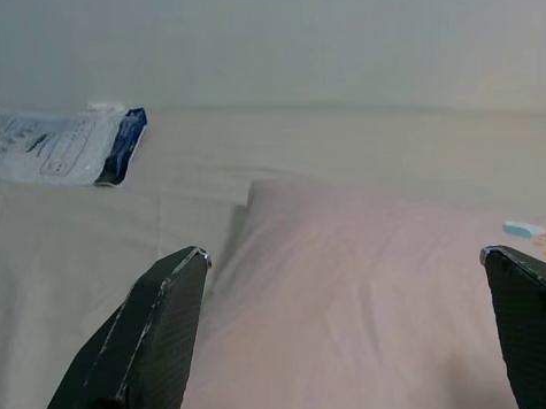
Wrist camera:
depth check: the spot at pixel [538, 124] vs the spot at pixel [443, 295], which is farther
the spot at pixel [538, 124]
Looking at this photo, what's the depth of the spot at pixel [351, 228]?
40.3 cm
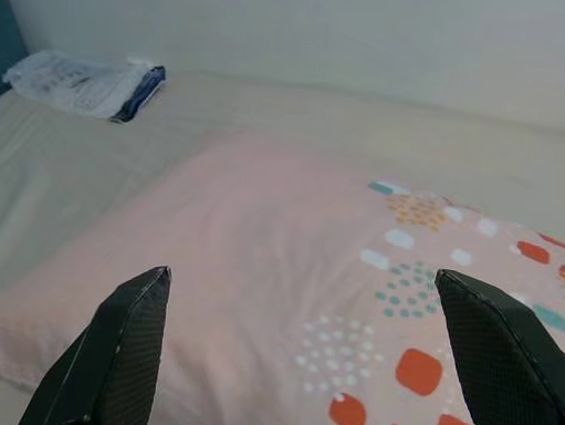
depth check: the spot at pixel [101, 396] vs the spot at pixel [218, 30], which is farther
the spot at pixel [218, 30]
Looking at this photo, what's the depth of the spot at pixel [505, 131]?
85.6 cm
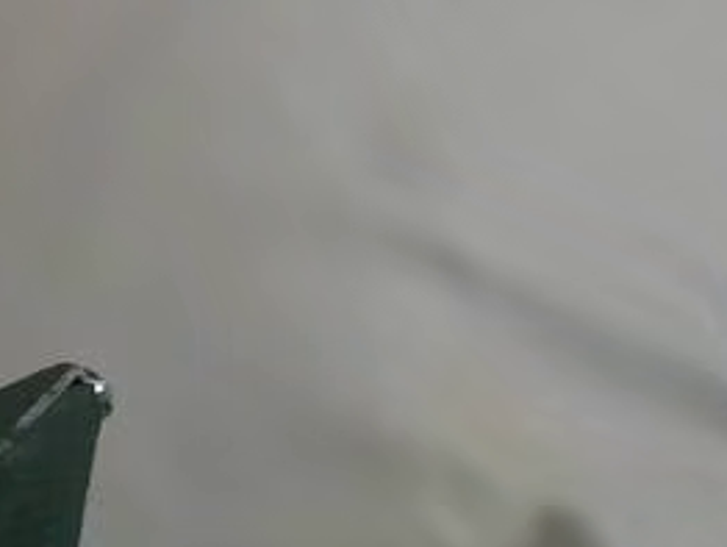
depth check: the spot at pixel [23, 73] vs the spot at pixel [506, 506], which is farther
the spot at pixel [23, 73]
Looking at this photo, what's the depth of the spot at pixel [523, 184]?
20.7 cm
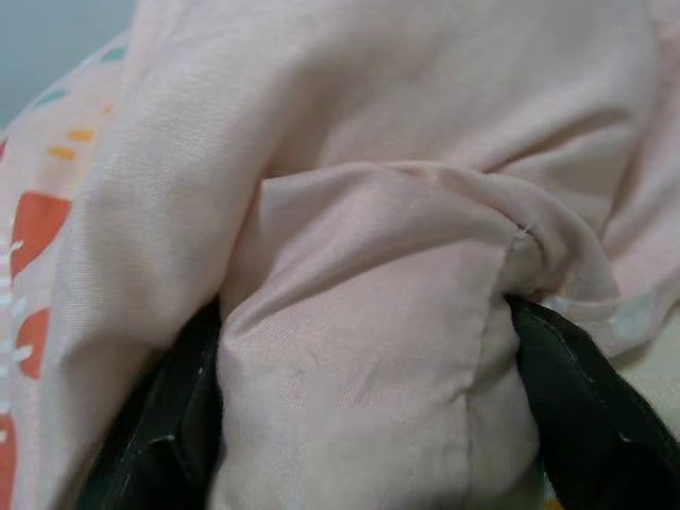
depth check: the spot at pixel [247, 441] vs the spot at pixel [53, 196], which is farther
the spot at pixel [53, 196]
Looking at this photo, what's the depth of the spot at pixel [111, 369]?
7.4 cm
